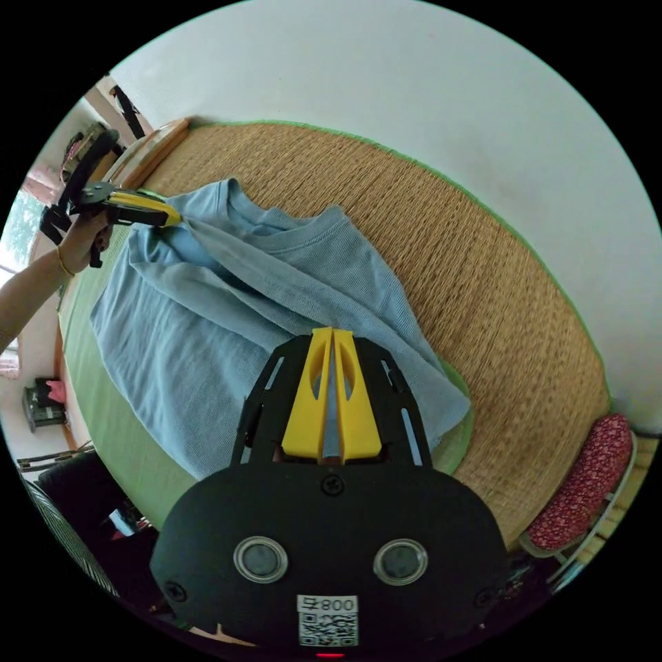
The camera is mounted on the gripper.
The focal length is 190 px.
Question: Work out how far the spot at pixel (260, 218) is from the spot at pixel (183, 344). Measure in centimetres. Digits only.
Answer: 18.9

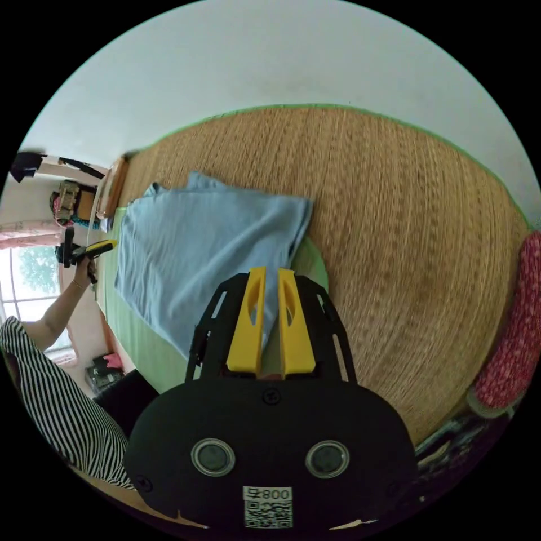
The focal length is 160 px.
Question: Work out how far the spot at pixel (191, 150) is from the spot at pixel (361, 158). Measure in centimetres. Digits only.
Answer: 37.2

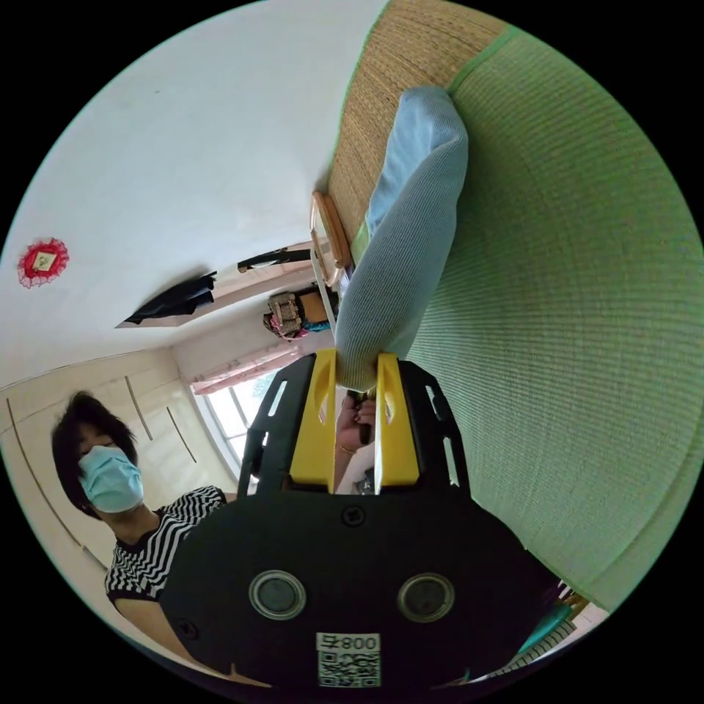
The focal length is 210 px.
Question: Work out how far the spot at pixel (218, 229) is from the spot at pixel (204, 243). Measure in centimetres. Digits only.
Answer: 12.4

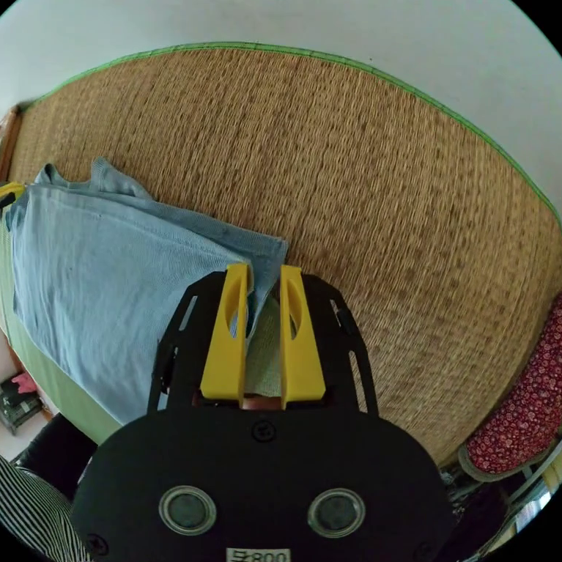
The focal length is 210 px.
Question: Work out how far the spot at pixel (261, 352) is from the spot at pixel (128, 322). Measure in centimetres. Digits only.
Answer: 16.4

